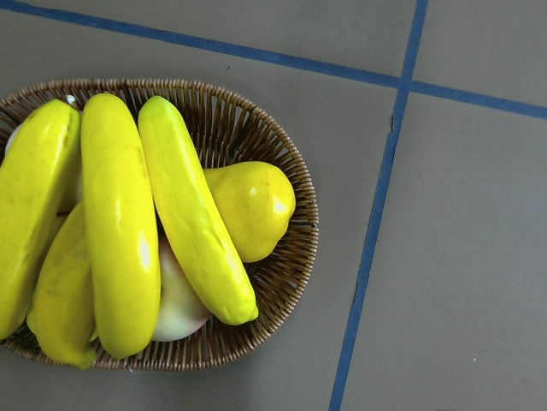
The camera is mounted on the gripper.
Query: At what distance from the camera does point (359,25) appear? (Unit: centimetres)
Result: 35.5 centimetres
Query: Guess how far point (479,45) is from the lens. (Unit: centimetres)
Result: 35.2 centimetres
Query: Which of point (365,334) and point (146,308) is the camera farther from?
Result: point (365,334)
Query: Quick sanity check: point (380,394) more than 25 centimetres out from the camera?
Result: yes
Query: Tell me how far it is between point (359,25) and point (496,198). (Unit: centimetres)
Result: 19.7 centimetres
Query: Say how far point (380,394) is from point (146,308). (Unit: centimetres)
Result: 23.1 centimetres
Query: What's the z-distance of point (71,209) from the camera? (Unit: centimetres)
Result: 27.8 centimetres
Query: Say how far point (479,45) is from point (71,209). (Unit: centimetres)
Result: 36.4 centimetres
